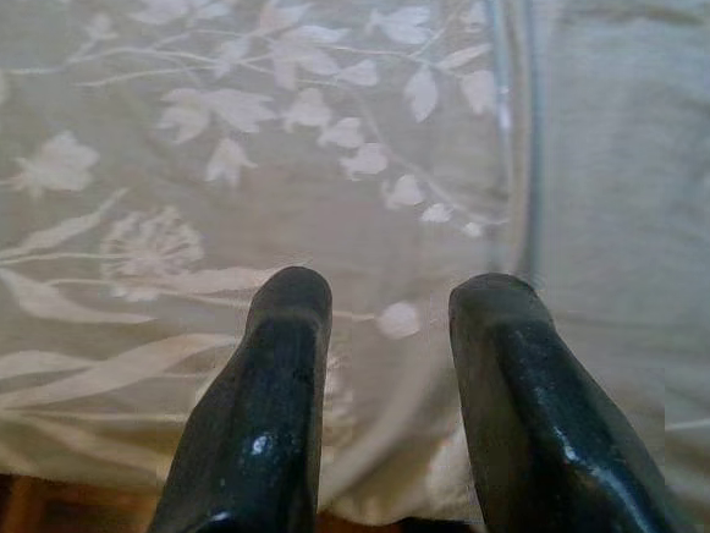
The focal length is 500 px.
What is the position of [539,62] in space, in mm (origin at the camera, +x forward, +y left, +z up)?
(291, -110, 122)

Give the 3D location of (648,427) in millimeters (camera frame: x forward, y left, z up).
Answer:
(239, -145, -79)

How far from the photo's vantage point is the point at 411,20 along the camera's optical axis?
0.994 feet

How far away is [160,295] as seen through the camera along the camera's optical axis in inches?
10.44

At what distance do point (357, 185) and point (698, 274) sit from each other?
0.187 metres

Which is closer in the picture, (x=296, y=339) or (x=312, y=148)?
(x=296, y=339)

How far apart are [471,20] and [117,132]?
22.6 cm

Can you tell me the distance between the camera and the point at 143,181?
28.3cm

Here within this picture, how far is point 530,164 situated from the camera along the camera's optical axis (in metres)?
0.270

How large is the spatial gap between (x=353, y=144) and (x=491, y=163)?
0.079 meters

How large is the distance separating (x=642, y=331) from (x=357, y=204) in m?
0.162

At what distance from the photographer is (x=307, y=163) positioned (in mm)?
281

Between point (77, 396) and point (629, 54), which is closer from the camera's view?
point (77, 396)

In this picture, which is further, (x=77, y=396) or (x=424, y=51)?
(x=424, y=51)

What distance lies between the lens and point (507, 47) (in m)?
0.294

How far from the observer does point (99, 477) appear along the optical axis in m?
0.272

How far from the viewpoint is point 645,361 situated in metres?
0.244

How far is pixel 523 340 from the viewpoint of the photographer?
0.228 ft

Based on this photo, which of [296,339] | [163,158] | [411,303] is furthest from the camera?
[163,158]

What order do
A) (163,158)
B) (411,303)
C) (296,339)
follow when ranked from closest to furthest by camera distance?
(296,339) → (411,303) → (163,158)

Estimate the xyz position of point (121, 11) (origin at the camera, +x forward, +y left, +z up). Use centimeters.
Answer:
(31.6, 15.2, 16.6)

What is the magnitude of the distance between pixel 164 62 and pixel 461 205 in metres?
0.204

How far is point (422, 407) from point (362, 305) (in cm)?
6.0
